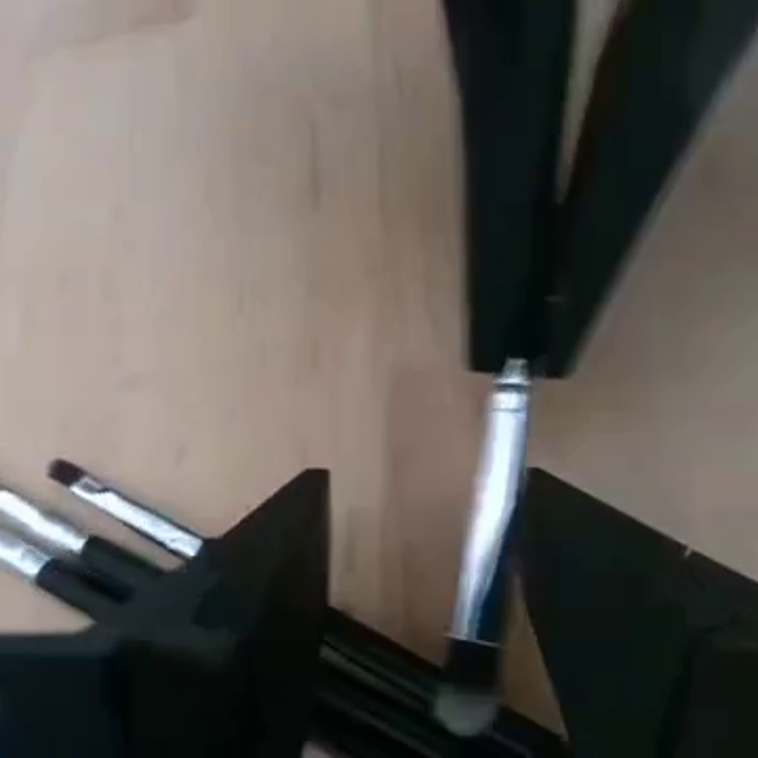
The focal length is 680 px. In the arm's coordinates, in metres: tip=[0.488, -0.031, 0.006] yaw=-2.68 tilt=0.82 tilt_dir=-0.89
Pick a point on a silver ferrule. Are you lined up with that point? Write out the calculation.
Silver ferrule: pixel (512, 384)
Spot straight below the gripper: (433, 516)
Error right in the image ≈ 0.016 m
Error up in the image ≈ 0.013 m
Image right, in the arm's axes = (cos(yaw), sin(yaw)) = (cos(-2.68), sin(-2.68)) = (-0.895, -0.445)
Image up, in the arm's axes = (-sin(yaw), cos(yaw)) = (0.445, -0.895)
Move = error right · image right + error up · image up = 0.016 · (-0.895, -0.445) + 0.013 · (0.445, -0.895) = (-0.009, -0.019) m
New position = tip + move = (0.488, -0.031) + (-0.009, -0.019) = (0.479, -0.050) m
Length of the move = √((-0.009)² + (-0.019)²) = 0.021 m
Lined up (within 0.02 m)? 0.021 ≥ 0.02, so no
